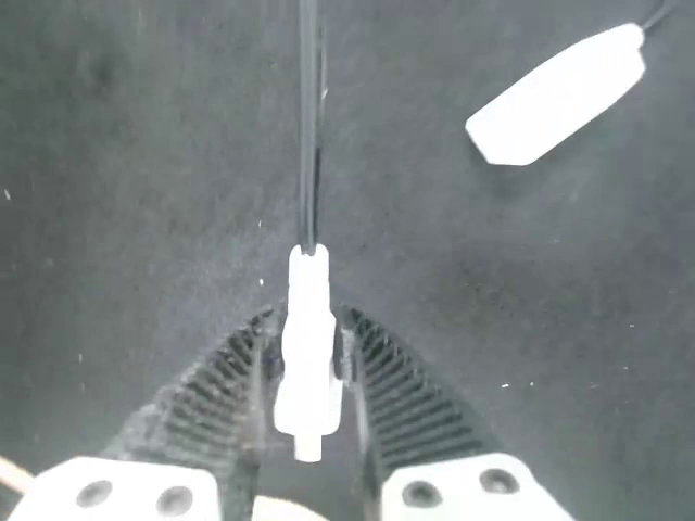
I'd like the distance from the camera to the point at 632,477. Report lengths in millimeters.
About 227 mm
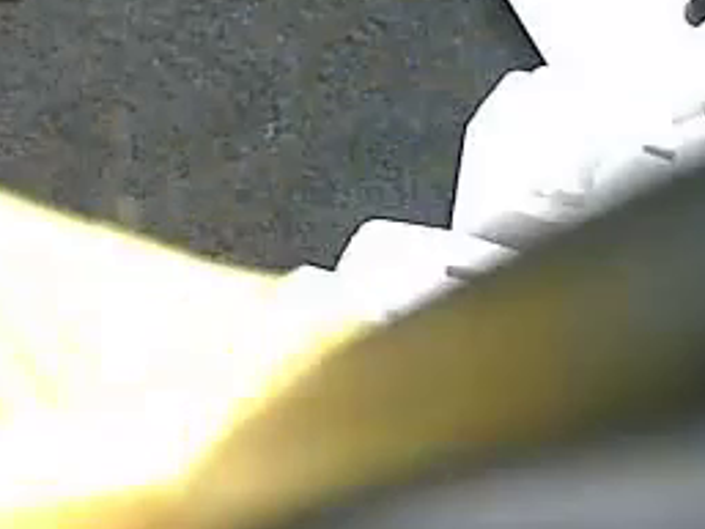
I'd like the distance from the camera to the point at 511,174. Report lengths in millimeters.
About 217 mm
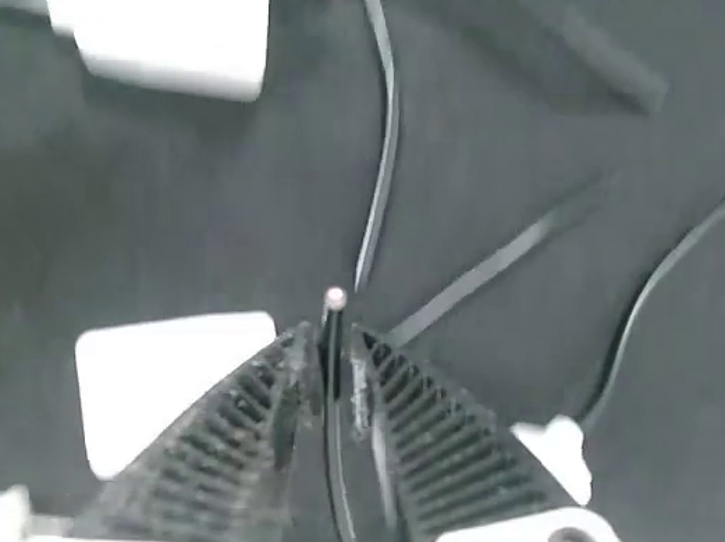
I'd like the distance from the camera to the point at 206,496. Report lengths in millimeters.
About 87 mm
